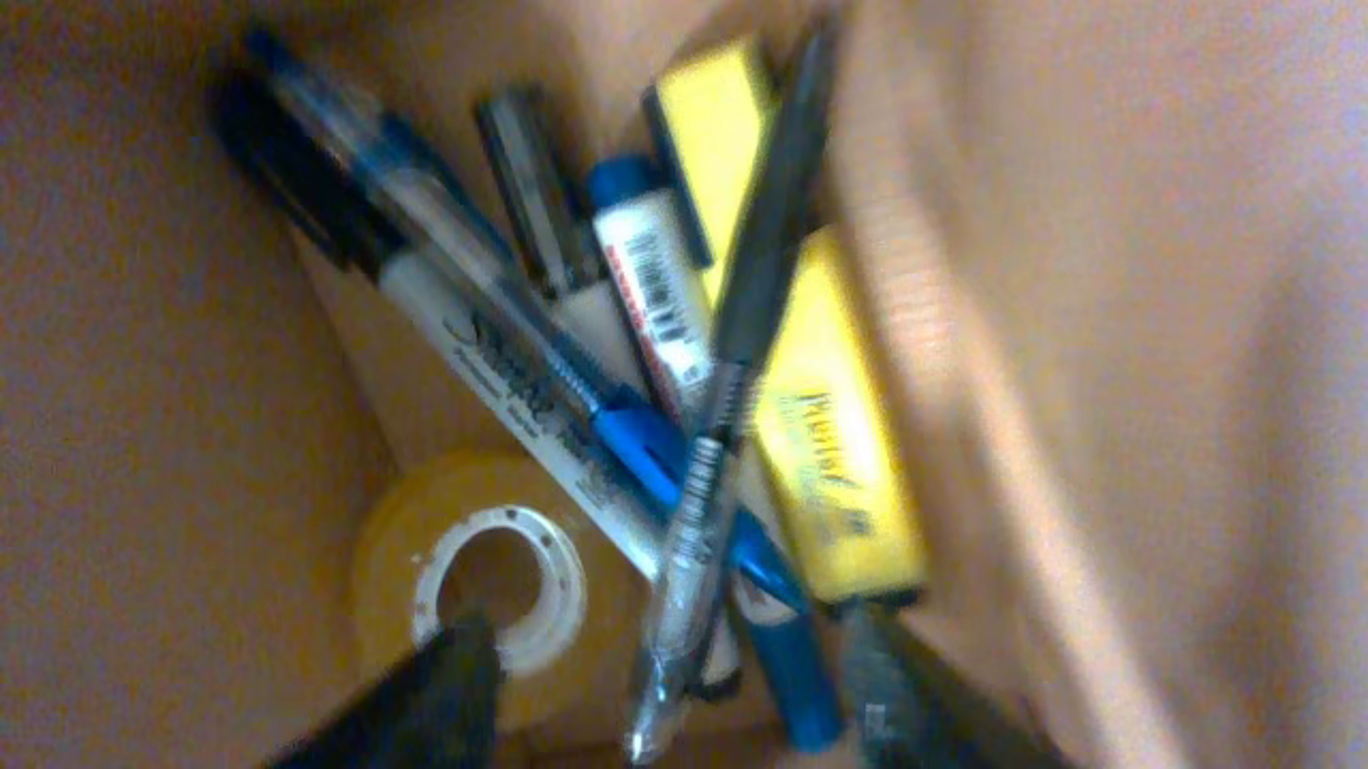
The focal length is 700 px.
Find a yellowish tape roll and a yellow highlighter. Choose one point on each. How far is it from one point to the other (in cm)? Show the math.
Yellowish tape roll: pixel (482, 543), depth ≈ 14.1 cm
Yellow highlighter: pixel (824, 428), depth ≈ 13.4 cm
Offset in the image plane ≈ 7.2 cm
Depth offset = 14.1 - 13.4 = 0.7 cm
Total distance = √(offset in the image plane² + depth offset²) = √(7.2² + 0.7²) = 7.2 cm
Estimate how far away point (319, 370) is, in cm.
14.6
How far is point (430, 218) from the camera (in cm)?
12.9
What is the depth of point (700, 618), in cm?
12.9
